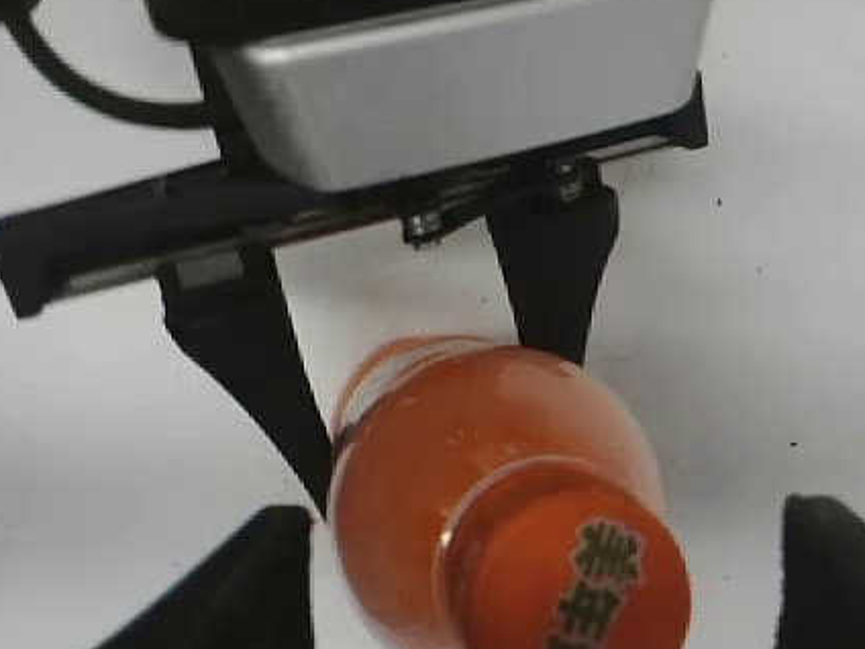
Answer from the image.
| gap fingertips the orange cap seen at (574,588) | 0.1in |
